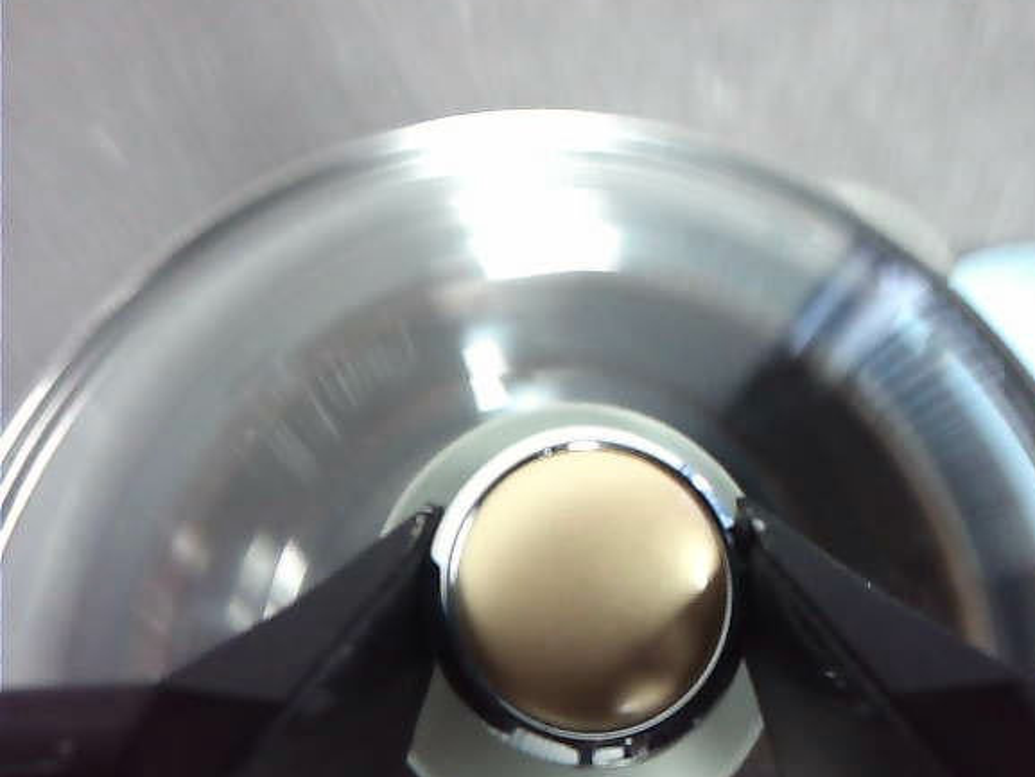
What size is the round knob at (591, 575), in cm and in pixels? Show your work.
Physical span ≈ 3.6 cm
Edges: (591, 449), (591, 733)
Span in the image = 733 - 449 = 284 px
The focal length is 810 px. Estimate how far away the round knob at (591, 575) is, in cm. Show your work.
Depth = focal length × physical span / span in the image = 810 × 3.6 / 284 = 10.3 cm
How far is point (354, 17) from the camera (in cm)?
41.4
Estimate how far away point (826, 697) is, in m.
0.096
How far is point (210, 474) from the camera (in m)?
0.187
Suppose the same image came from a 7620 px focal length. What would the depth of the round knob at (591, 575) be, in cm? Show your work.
Depth = focal length × physical span / span in the image = 7620 × 3.6 / 284 = 96.6 cm
